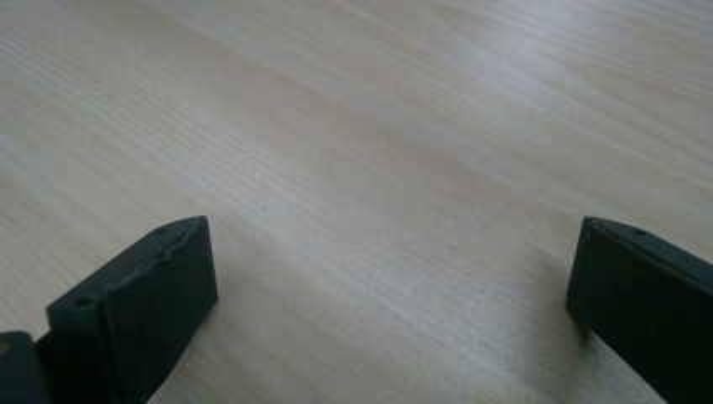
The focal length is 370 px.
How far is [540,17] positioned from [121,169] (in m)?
0.17

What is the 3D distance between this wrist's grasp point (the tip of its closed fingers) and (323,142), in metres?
0.04

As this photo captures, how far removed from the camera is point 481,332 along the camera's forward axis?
9.9 cm

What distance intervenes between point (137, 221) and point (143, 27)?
0.294 ft

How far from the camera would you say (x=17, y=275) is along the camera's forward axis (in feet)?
0.34

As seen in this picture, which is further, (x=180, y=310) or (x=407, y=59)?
(x=407, y=59)

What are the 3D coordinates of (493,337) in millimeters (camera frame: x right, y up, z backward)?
(37, -37, -99)

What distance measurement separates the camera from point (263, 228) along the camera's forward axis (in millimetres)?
112

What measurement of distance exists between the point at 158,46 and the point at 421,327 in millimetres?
145

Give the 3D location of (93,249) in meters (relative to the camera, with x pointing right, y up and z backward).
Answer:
(-0.079, -0.014, -0.109)

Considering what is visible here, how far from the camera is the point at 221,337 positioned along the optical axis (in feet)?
0.32

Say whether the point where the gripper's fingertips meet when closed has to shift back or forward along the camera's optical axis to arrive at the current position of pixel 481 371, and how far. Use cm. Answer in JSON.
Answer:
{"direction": "back", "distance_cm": 1.8}

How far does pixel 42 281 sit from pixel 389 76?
5.10 inches

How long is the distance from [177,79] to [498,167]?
12.2 cm

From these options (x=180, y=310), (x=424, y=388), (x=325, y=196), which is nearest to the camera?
(x=180, y=310)

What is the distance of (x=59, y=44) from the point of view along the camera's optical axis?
146 millimetres

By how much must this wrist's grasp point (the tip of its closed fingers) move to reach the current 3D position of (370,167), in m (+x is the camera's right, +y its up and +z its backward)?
(-0.004, 0.018, -0.009)

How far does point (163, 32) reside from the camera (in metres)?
0.15

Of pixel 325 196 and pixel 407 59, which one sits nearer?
pixel 325 196

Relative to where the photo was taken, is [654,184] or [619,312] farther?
[654,184]

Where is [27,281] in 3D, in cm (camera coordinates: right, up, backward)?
(-9.4, -2.3, -10.4)

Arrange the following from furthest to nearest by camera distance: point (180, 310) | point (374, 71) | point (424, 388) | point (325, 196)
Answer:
point (374, 71) → point (325, 196) → point (424, 388) → point (180, 310)

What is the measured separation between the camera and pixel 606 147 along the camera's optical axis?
12.6 cm

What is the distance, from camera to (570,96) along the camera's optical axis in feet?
0.45

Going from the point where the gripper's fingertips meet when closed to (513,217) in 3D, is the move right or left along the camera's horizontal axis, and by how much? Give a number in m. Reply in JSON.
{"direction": "right", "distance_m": 0.041}

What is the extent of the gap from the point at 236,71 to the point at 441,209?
9.3 centimetres

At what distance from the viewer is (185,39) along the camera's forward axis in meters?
0.15
